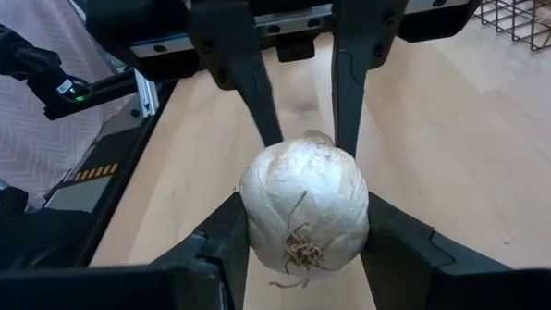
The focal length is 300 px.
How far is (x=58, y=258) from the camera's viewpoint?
0.261 meters

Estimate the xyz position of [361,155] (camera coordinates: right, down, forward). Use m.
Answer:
(0.073, 0.001, 0.257)

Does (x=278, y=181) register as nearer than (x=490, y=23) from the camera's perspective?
Yes

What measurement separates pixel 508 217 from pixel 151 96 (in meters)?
0.445

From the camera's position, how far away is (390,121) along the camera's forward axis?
276 mm

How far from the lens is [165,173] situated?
1.085 ft

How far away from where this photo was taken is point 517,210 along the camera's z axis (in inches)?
7.16

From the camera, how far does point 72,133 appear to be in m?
2.393

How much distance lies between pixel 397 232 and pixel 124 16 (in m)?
0.135

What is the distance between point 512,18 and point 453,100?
0.477ft

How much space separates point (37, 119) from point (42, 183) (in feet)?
1.508

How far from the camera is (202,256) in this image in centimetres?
6.4

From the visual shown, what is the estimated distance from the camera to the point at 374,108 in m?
0.297

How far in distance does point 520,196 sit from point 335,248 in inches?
6.62

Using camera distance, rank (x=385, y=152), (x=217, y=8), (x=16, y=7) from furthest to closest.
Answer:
1. (x=16, y=7)
2. (x=385, y=152)
3. (x=217, y=8)

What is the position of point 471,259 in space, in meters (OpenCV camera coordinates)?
(0.040, 0.022, 0.061)

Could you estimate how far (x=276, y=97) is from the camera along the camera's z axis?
37.2 centimetres

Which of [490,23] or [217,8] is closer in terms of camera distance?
[217,8]

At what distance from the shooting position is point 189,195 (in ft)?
0.951

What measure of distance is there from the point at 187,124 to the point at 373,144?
24.3 centimetres

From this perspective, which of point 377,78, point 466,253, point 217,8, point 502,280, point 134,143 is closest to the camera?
point 502,280

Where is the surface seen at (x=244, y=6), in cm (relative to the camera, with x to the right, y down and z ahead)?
(-1.2, -5.8, 11.8)

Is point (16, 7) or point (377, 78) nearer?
point (377, 78)
